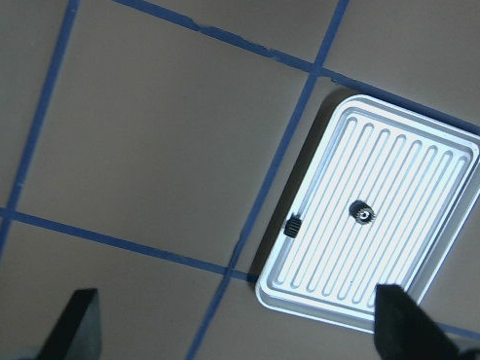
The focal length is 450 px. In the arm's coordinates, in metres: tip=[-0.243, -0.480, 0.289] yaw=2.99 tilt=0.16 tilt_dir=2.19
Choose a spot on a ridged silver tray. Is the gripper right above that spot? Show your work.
Ridged silver tray: at (418, 171)
Where the gripper would land: (179, 125)
Gap right in the image ≈ 0.259 m
Gap up in the image ≈ -0.064 m
Image right, in the arm's axes = (cos(yaw), sin(yaw)) = (cos(2.99), sin(2.99)) = (-0.989, 0.151)
Image up, in the arm's axes = (-sin(yaw), cos(yaw)) = (-0.151, -0.989)
Move = gap right × image right + gap up × image up = 0.259 × (-0.989, 0.151) + (-0.064) × (-0.151, -0.989) = (-0.246, 0.102) m
New position = tip + move = (-0.243, -0.480) + (-0.246, 0.102) = (-0.489, -0.378) m
Distance to move = √((-0.246)² + 0.102²) = 0.266 m
Lined up (within 0.02 m)? 0.266 ≥ 0.02, so no
